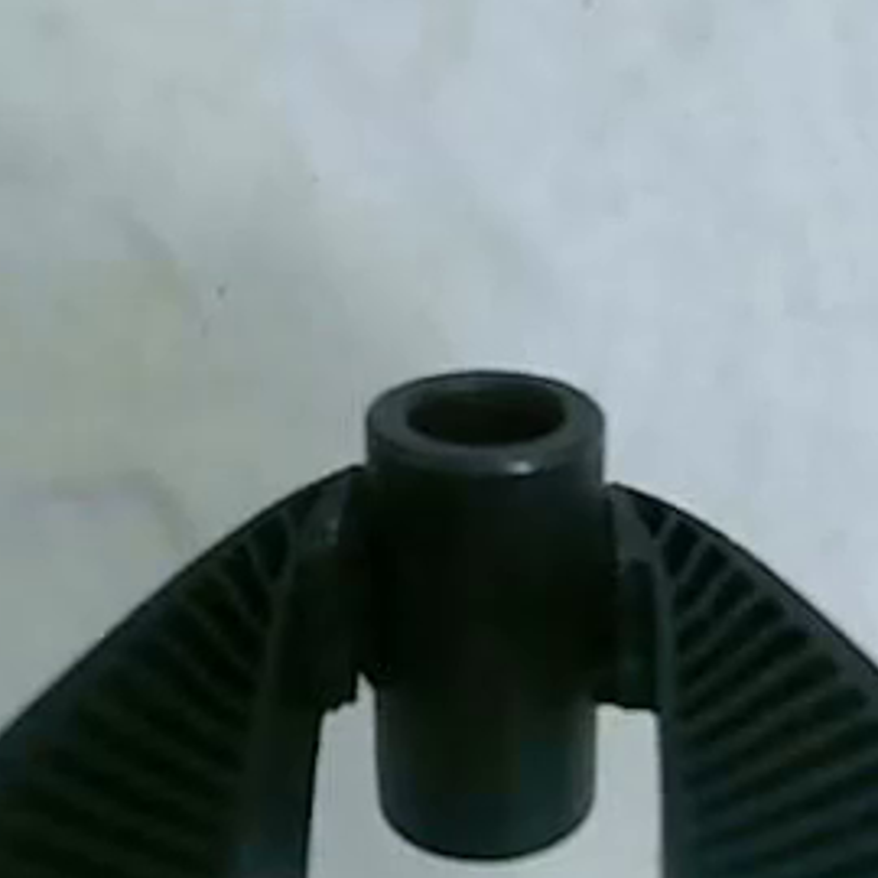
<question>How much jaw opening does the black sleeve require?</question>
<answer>2.1 cm.</answer>
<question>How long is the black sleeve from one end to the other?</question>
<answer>4.1 cm.</answer>
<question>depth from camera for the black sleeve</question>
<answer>11.6 cm.</answer>
